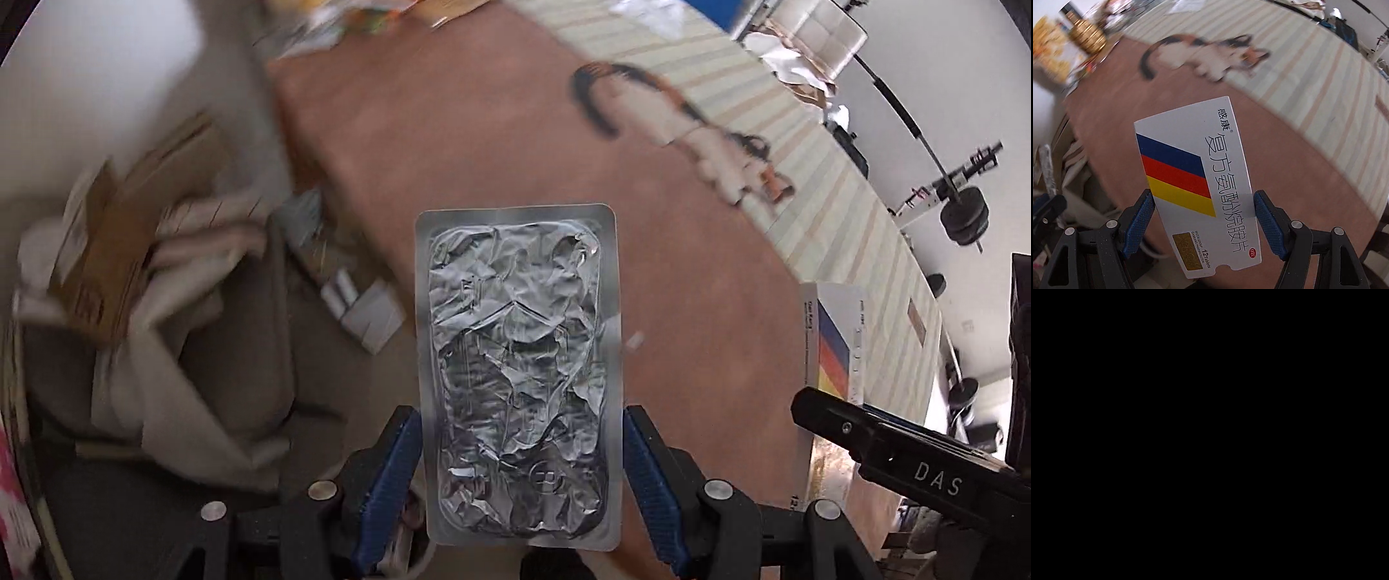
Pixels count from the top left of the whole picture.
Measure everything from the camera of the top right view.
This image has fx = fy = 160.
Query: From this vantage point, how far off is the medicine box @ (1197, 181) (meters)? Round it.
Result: 0.11 meters
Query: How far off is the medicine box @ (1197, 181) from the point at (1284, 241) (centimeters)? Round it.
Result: 7 centimeters
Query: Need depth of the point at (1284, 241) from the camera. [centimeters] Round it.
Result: 6 centimeters
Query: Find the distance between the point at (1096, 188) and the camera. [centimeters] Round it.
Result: 58 centimeters
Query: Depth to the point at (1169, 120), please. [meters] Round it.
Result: 0.11 meters
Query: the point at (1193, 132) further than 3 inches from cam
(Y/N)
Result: Y
